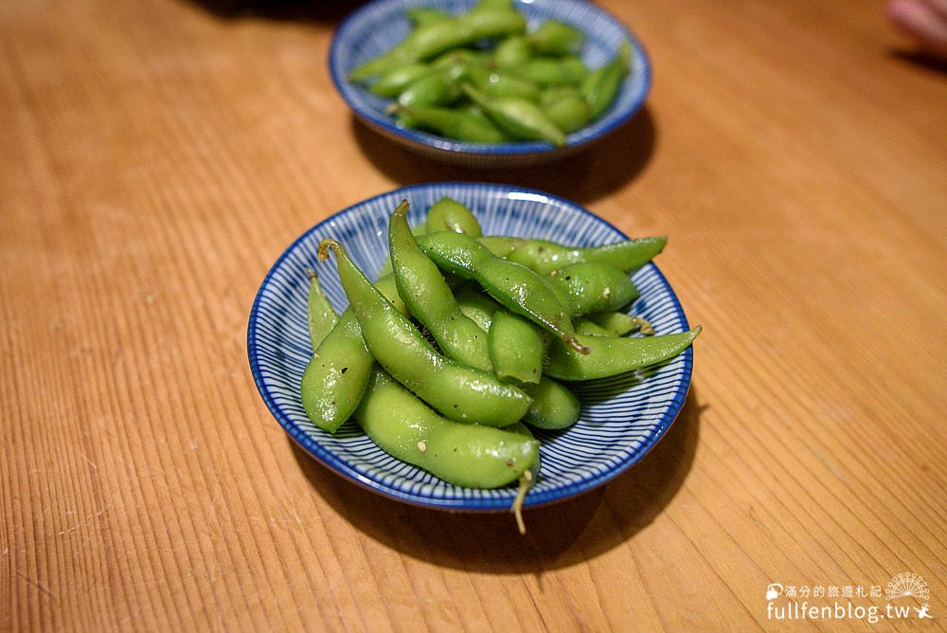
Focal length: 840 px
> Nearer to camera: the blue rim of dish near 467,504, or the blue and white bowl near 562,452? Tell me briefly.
The blue rim of dish, it seems.
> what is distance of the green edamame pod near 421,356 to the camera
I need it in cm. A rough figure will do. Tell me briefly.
Somewhere near 21 centimeters.
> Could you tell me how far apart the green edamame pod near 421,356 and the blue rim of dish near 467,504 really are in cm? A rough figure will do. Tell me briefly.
Approximately 4 centimeters.
